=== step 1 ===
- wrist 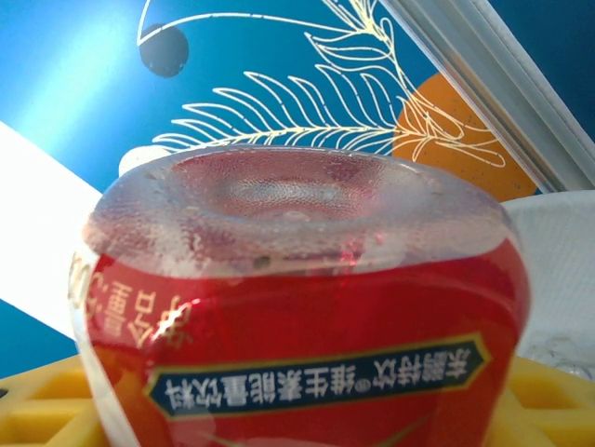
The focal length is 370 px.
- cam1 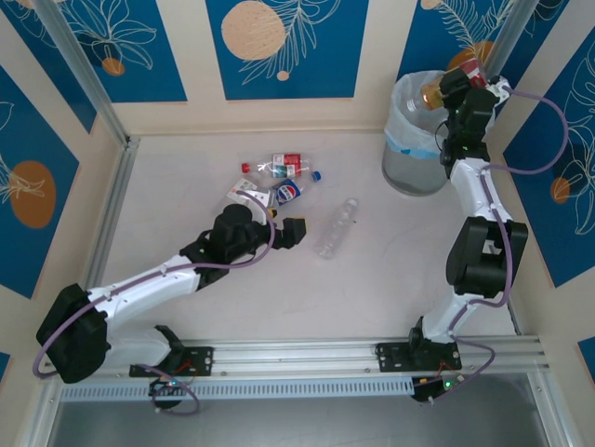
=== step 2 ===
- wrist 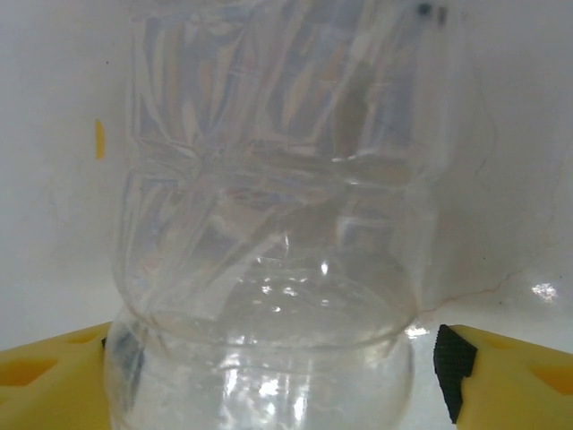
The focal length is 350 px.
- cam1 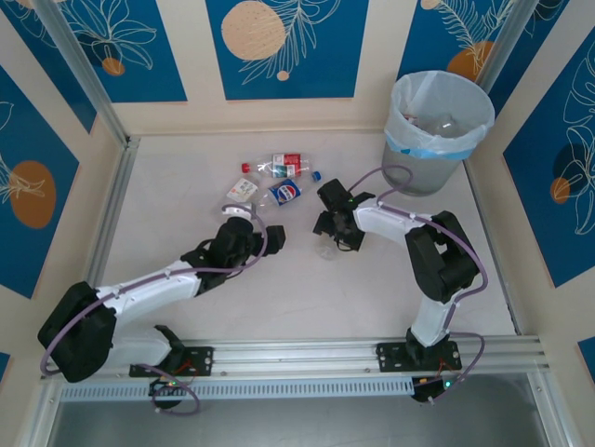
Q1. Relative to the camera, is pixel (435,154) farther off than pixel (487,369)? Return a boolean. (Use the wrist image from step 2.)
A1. True

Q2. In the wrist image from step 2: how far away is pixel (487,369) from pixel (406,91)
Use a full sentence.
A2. A string stretched from pixel (406,91) to pixel (487,369) would measure 6.8 centimeters.

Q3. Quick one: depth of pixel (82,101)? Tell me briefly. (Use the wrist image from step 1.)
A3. The distance from the camera to pixel (82,101) is 26.8 centimeters.

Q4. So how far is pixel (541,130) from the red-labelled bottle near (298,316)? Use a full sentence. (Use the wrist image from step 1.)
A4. From pixel (541,130) to the red-labelled bottle near (298,316) it is 32.8 centimeters.

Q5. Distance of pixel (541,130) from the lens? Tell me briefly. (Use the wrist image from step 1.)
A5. The camera sees pixel (541,130) at a depth of 29.5 centimeters.

